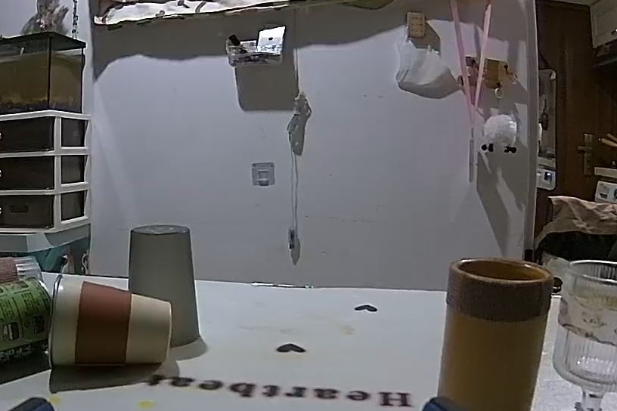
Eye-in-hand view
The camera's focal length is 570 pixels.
(1) Taking the upright tan cup at (496,344) as the reference, is the grey cup at (165,283) closer or farther from the camera's point of view?
Solution: farther
(2) Versus the upright tan cup at (496,344), is the brown-banded cup at (110,322) further right or further left in the image?
Solution: left
(3) Which lateral direction should the grey cup at (165,283) be displaced in so that it is horizontally centred in the frame, the camera remaining stationary?
Solution: right
(4) For the green printed cup at (1,325) to end up at the grey cup at (165,283), does it shift right or left?
Solution: right
(5) The brown-banded cup at (110,322) is fixed in place. Closer to the camera or farther from it: which way does the upright tan cup at (496,344) have to go to reach it?
Solution: farther
(6) In this gripper camera view, is the brown-banded cup at (110,322) too wide to fit between fingers that open to 20 centimeters? Write 1 for yes and 0 for no.
Solution: 0
